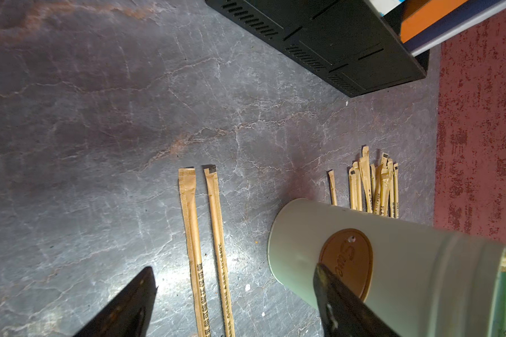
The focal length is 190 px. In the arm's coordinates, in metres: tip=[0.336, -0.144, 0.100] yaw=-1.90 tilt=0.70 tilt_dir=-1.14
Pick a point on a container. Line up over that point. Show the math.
Container: at (419, 271)
Where the gripper would land: (183, 226)
Gap right in the image: about 0.113 m
Gap up in the image: about -0.012 m
Image right, in the arm's axes = (cos(yaw), sin(yaw)) = (cos(-1.90), sin(-1.90)) = (-0.323, -0.946)
Image up, in the arm's axes = (-sin(yaw), cos(yaw)) = (0.946, -0.323)
Move = gap right * image right + gap up * image up = 0.113 * (-0.323, -0.946) + (-0.012) * (0.946, -0.323) = (-0.048, -0.103) m
Target = tip + move = (0.336, -0.144) + (-0.048, -0.103) = (0.288, -0.247) m
Length of the move = sqrt((-0.048)^2 + (-0.103)^2) = 0.114 m
Lined up before moving (within 0.02 m)? 0.114 >= 0.02, so no
